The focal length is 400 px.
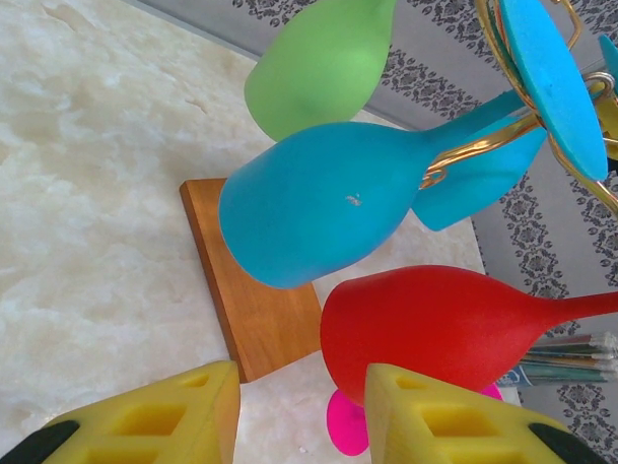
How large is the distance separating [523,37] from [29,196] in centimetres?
36.9

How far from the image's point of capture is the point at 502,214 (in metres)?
0.849

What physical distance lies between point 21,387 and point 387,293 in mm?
274

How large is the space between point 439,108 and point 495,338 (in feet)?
2.296

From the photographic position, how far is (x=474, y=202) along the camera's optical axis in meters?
0.337

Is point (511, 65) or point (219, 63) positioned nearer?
point (511, 65)

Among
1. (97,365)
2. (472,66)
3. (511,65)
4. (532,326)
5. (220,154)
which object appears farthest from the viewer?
(472,66)

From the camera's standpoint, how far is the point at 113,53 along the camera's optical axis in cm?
43.1

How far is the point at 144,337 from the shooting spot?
0.350 m

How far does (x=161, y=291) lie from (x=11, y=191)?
0.150 meters

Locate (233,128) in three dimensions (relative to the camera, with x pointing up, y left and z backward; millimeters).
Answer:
(130, 95, -503)

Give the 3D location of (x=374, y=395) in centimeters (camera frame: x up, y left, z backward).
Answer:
(-3.4, -1.4, -8.3)

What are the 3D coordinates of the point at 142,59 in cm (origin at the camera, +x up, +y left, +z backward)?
(19.8, 19.1, -45.2)

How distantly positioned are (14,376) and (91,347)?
0.176 ft

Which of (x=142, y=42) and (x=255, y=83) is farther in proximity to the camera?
(x=142, y=42)

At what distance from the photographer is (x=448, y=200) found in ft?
1.101

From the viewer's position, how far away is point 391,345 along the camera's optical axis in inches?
8.22

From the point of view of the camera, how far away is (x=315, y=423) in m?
0.428

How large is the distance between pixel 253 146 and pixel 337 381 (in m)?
0.353

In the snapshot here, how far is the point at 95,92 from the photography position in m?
0.402

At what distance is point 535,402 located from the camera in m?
0.745

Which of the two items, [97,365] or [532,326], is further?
[97,365]

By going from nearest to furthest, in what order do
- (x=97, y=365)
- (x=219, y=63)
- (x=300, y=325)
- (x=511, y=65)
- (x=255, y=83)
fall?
(x=511, y=65) < (x=255, y=83) < (x=97, y=365) < (x=300, y=325) < (x=219, y=63)
